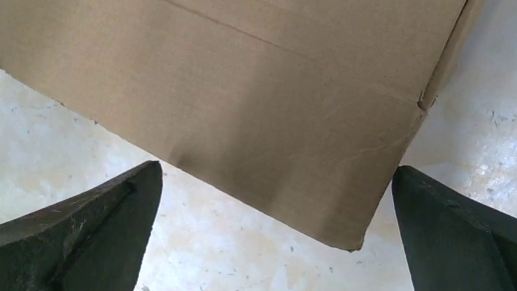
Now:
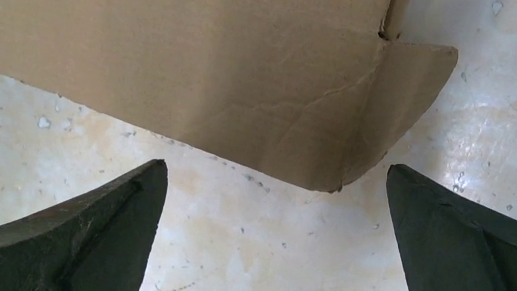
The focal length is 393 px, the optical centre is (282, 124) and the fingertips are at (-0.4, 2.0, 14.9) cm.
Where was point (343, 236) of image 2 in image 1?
[390, 270]
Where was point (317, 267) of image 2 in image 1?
out of view
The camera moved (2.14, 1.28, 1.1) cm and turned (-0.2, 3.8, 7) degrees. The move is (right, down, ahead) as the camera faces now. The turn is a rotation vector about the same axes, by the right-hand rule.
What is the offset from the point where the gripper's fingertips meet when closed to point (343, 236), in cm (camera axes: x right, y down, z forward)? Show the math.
Same point in image 1: (390, 270)
Lens distortion: small
With the camera's turn undone = (390, 270) rotated by (0.2, -3.8, -7) degrees = (379, 254)
Disparity in x = 379 - 343 = 36 px
Pixels from centre = 379 - 282 = 97 px
Depth = (focal length · move right - pixels from centre · move ahead) / disparity = (393 · 2.14 - 97 · 1.1) / 36 = (841.02 - 106.7) / 36 = 734.32 / 36 = 20.4 cm
Right of the camera = (x - centre x) · depth / focal length = (343 - 282) · 20.4 / 393 = 3.2 cm
Down from the camera = (y - centre y) · depth / focal length = (236 - 124) · 20.4 / 393 = 5.8 cm
Offset = (right, down, depth) - fingertips = (3.2, 5.8, 20.4) - (-0.4, 2.0, 14.9) = (3.6, 3.8, 5.5) cm
If I closed now, would that point be between the fingertips? no
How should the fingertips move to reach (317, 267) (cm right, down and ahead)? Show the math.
Same point in image 1: out of view, so can't triangulate
Depth by eye ≈ 20.9 cm
Right of the camera = (x - centre x) · depth / focal length = (317 - 282) · 20.9 / 393 = 1.9 cm
Down from the camera = (y - centre y) · depth / focal length = (267 - 124) · 20.9 / 393 = 7.6 cm
Offset = (right, down, depth) - fingertips = (1.9, 7.6, 20.9) - (-0.4, 2.0, 14.9) = (2.3, 5.6, 6.0) cm
If I closed now, would that point be between the fingertips? no
